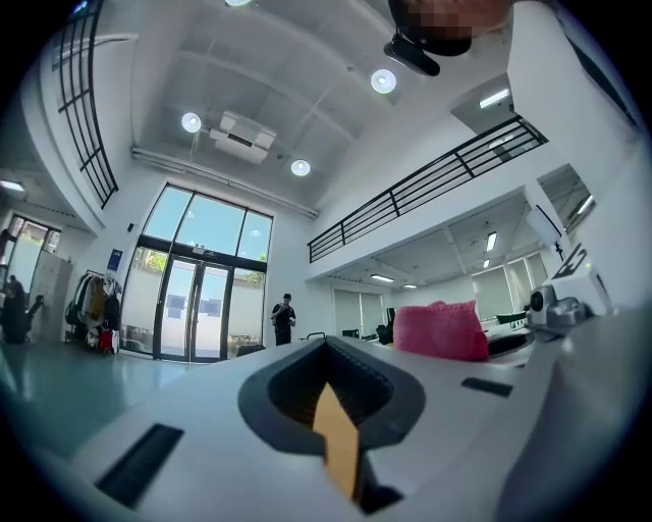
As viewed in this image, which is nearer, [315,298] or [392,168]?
[392,168]

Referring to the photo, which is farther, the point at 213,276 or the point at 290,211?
the point at 290,211

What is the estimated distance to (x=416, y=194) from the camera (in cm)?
266.1

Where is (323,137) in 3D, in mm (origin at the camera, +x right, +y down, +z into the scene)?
(-56, -3447, 3611)

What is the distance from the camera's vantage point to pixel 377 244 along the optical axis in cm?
310.2

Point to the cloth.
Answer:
(441, 330)

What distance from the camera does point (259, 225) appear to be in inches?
176.16

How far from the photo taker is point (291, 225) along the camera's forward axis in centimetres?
496.1

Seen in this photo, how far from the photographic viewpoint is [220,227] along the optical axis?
3.684 m

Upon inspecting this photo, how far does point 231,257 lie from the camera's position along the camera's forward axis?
3731mm

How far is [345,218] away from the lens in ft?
13.196

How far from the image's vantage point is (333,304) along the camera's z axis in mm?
5024

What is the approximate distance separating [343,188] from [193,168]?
166.75 inches

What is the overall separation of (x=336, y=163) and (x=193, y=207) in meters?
4.420

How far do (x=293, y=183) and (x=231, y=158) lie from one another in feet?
6.996

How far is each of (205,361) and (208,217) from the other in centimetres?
358.0

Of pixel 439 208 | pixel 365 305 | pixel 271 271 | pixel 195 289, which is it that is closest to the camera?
pixel 439 208

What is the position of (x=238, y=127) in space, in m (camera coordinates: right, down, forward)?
(-2.013, -3.108, 2.646)
